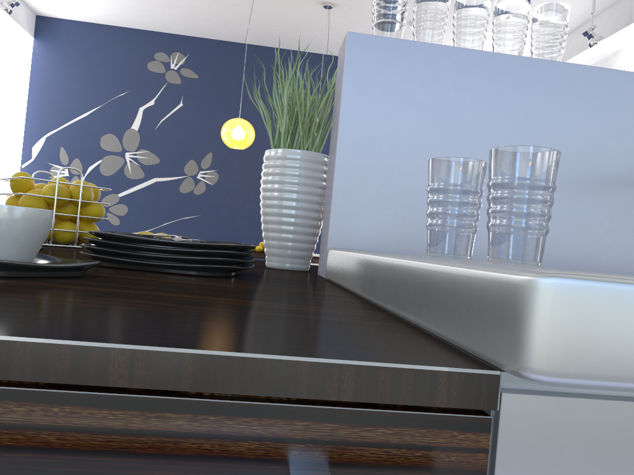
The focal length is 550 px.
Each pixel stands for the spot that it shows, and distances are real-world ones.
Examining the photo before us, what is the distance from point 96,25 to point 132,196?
7.40ft

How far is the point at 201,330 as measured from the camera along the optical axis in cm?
32

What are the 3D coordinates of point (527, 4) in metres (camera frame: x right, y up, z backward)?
(0.40, 0.44, -1.05)

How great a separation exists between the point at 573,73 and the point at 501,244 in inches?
25.4

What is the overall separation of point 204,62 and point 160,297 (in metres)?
7.31

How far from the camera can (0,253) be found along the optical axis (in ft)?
1.75

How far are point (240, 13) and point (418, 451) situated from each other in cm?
672

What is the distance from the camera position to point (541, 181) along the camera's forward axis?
21.6 inches

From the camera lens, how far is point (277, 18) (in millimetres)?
6380

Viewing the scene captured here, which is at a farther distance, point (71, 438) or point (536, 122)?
point (536, 122)

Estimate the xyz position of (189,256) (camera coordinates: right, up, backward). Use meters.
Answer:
(-0.16, -0.03, -0.71)

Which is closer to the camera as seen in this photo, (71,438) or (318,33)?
(71,438)

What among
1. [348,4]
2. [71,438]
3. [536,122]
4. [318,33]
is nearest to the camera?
[71,438]

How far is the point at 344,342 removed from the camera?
327 millimetres

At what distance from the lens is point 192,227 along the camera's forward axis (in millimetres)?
7212

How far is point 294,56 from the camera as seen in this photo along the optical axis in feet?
24.2

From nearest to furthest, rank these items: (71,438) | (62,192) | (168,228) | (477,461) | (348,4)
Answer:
(71,438) → (477,461) → (62,192) → (348,4) → (168,228)

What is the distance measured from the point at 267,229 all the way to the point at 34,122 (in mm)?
6968

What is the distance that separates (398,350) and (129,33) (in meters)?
7.74

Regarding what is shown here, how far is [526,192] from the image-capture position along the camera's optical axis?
0.55m

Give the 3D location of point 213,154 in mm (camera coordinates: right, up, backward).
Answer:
(-1361, 1099, -7249)

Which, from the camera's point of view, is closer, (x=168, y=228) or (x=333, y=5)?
(x=333, y=5)

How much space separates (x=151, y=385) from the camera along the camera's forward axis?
261mm
